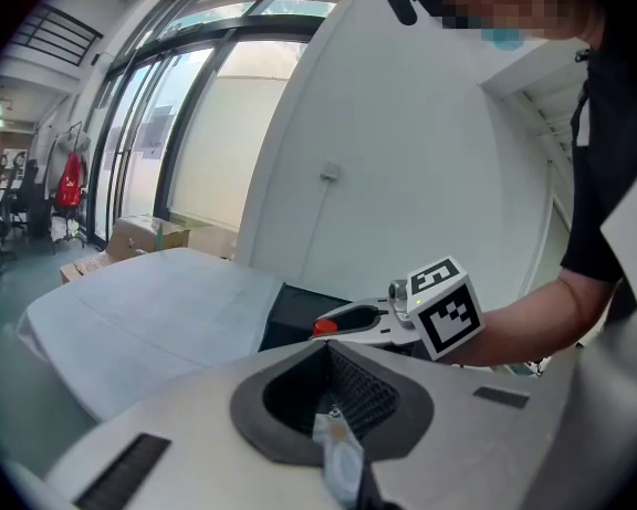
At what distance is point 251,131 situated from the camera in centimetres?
105.0

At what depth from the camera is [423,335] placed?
0.408 feet

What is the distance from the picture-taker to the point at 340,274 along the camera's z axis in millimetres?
901

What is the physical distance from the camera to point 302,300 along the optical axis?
1.193ft

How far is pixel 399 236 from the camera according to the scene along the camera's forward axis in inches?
33.71

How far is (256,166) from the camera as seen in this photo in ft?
2.548

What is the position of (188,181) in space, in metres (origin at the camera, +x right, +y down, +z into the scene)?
(-1.082, -0.617, 1.137)

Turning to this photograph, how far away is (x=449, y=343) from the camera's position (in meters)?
0.117

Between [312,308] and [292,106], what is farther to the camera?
[292,106]

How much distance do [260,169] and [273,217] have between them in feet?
0.838

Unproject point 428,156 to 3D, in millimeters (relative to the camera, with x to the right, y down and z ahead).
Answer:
(614, -560, 762)

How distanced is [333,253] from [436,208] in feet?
2.134

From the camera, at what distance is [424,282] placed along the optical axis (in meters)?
0.157

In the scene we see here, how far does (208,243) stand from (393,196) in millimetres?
1430

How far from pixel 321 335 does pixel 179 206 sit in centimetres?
163.7

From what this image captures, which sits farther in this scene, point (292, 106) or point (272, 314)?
point (292, 106)

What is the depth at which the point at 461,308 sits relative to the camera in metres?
0.114

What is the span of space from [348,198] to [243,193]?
2.630 feet

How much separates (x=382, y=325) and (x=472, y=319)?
0.095 metres

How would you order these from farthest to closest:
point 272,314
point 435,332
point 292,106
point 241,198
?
1. point 241,198
2. point 292,106
3. point 272,314
4. point 435,332

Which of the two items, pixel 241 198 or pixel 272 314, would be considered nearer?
pixel 272 314

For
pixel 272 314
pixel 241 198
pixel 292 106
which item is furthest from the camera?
pixel 241 198

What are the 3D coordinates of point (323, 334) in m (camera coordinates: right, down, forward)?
(0.006, 0.099, 0.194)
